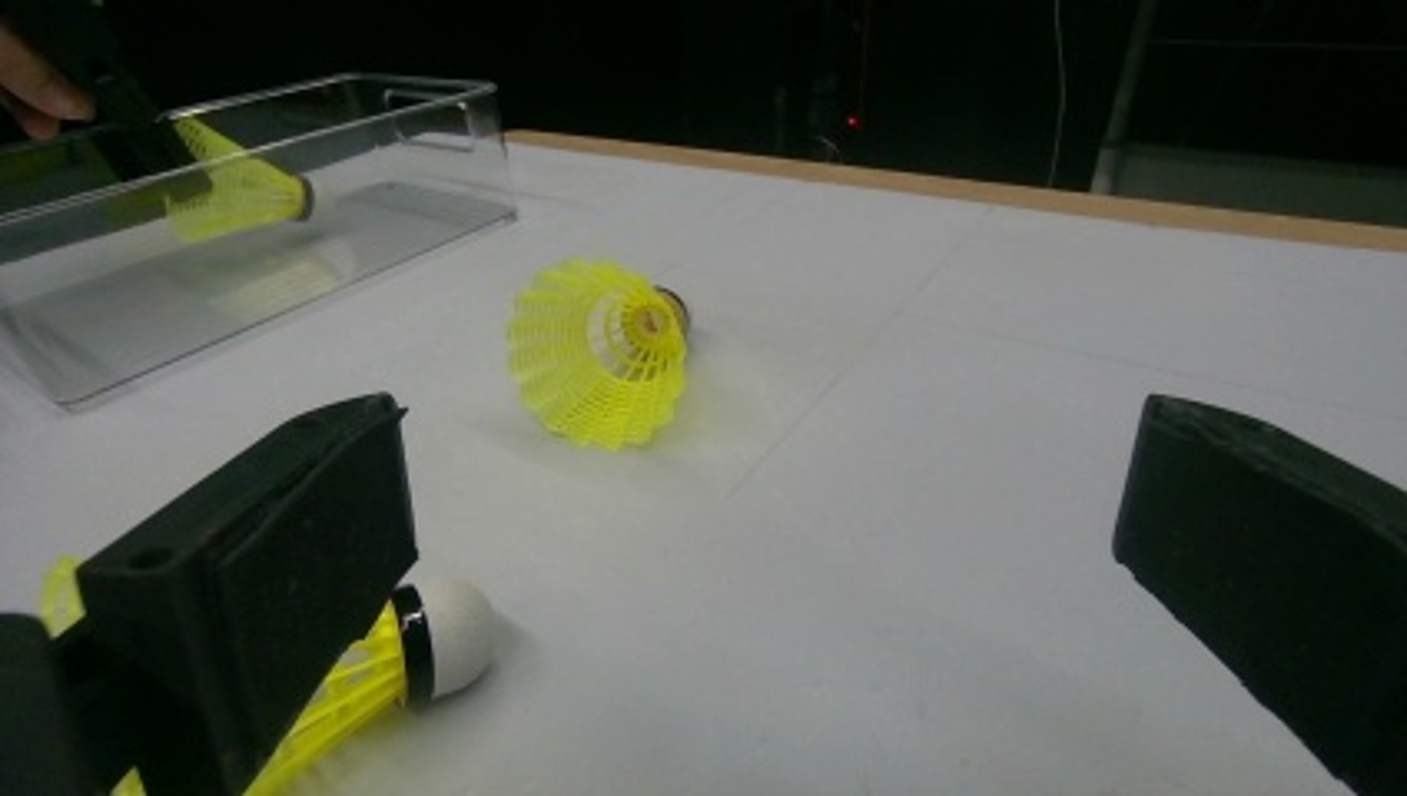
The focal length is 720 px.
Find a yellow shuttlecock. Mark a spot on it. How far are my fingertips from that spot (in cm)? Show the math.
Where the fingertips would meet: at (759, 440), depth: about 11.2 cm
Yellow shuttlecock: at (598, 326), depth: about 25.1 cm
Ahead = object depth - fingertip depth = 25.1 - 11.2 = 13.9 cm
Right of the fingertips: about -4.5 cm
Down from the fingertips: about -3.1 cm
Distance = sqrt(ahead^2 + right^2 + down^2) = sqrt(13.9^2 + (-4.5)^2 + (-3.1)^2) = 14.9 cm
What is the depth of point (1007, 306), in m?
0.310
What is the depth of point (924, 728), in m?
0.156
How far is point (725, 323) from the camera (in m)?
0.313
